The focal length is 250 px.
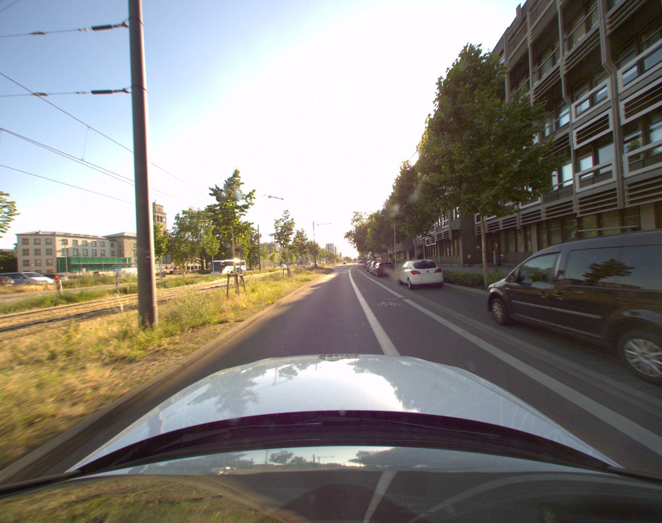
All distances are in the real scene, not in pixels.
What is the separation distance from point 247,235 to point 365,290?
6.59 metres

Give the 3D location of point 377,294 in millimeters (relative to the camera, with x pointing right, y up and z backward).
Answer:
(1954, -1600, -11563)

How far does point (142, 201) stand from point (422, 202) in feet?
37.0

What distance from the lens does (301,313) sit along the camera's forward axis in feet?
25.0

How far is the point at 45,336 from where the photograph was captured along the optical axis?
5.81m

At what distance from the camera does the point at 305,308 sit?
8618 millimetres

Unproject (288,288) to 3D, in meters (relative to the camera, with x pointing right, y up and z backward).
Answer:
(-2.74, -1.66, -14.56)

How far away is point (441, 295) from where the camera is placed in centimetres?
1037

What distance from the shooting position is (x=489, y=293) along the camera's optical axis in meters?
5.94

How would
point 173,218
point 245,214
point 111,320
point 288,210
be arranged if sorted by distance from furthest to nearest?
point 173,218 → point 288,210 → point 245,214 → point 111,320

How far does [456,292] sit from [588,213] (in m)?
10.1

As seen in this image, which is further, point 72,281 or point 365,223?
point 365,223

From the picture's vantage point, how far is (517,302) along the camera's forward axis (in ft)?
16.3

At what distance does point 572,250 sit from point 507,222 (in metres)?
22.5

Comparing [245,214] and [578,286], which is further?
[245,214]

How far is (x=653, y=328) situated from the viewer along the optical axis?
112 inches

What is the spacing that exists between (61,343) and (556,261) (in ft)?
31.4

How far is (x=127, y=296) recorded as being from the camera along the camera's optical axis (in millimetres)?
15672

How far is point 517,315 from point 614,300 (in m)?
1.88

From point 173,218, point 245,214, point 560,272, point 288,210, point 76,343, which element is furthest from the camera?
point 173,218

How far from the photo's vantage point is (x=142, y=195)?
572cm

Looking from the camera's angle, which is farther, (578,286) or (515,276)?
(515,276)

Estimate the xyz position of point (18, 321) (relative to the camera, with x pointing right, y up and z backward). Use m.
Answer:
(-10.74, -2.05, -8.37)
